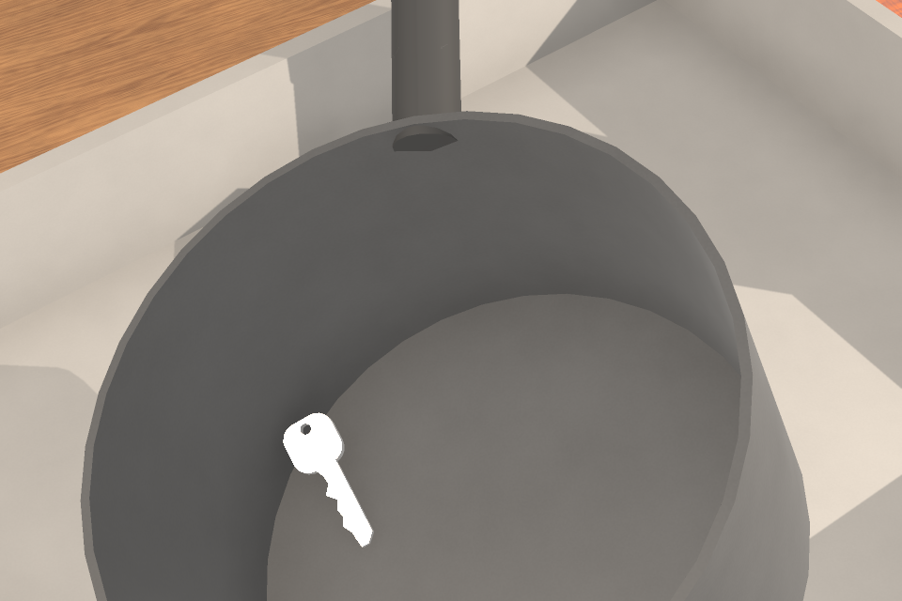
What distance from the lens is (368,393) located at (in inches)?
22.37

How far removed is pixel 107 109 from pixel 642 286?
53.19 inches

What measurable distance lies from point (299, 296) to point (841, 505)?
0.754 feet

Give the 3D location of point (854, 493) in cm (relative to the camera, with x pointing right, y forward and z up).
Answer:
(15.7, 60.1, -7.5)

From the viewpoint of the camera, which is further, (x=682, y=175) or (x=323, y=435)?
(x=682, y=175)

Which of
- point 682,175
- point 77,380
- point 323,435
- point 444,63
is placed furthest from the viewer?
point 682,175

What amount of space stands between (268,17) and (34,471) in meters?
1.324

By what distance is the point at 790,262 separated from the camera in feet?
2.235

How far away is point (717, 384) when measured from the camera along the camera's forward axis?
521mm

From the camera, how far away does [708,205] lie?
70.6 centimetres

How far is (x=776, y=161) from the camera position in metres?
0.724

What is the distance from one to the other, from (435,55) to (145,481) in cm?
16.2

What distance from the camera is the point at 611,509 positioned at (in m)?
0.514

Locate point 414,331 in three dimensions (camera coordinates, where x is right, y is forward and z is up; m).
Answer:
(-0.013, 0.571, -0.011)

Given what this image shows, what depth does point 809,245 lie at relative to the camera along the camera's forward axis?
0.688 meters

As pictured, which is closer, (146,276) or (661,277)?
(661,277)

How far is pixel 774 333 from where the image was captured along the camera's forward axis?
655 millimetres

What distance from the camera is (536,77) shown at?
76.9 centimetres

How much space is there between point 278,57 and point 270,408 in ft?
0.642

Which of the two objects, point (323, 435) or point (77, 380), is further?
point (77, 380)

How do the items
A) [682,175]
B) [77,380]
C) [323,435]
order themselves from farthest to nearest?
[682,175] > [77,380] > [323,435]

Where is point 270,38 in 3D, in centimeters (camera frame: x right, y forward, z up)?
(-21.7, 185.0, 31.5)

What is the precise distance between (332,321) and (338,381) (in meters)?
0.031
